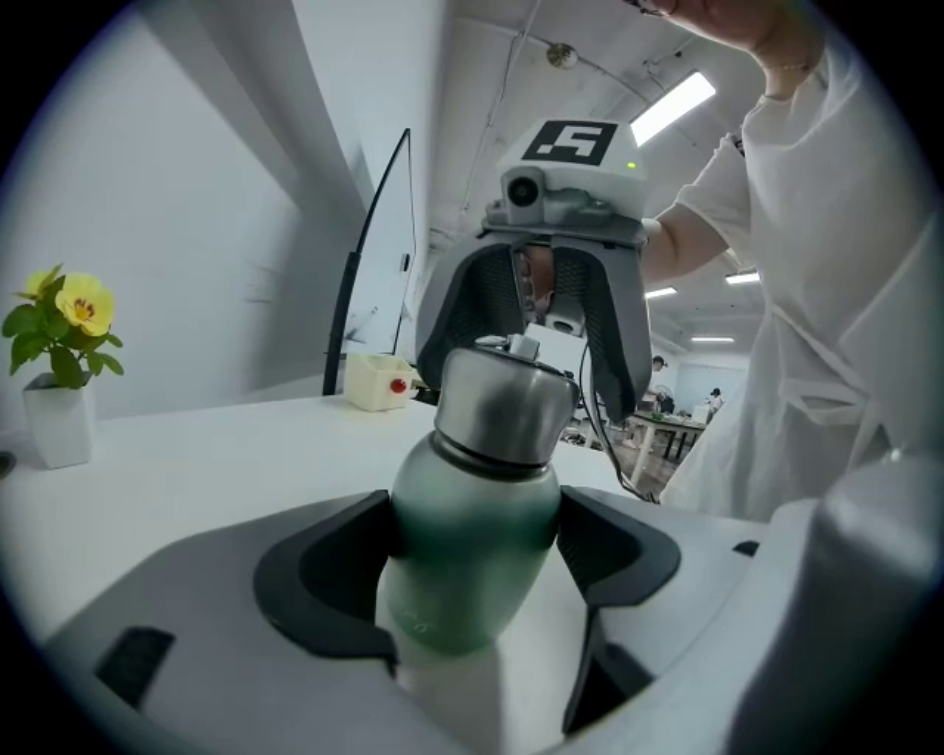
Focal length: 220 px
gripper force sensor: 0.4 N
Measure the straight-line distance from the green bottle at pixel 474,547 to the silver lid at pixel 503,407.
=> Around 5.4 cm.
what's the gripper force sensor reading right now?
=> the gripper force sensor reads 0.4 N.
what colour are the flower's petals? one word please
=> yellow
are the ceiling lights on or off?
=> switched on
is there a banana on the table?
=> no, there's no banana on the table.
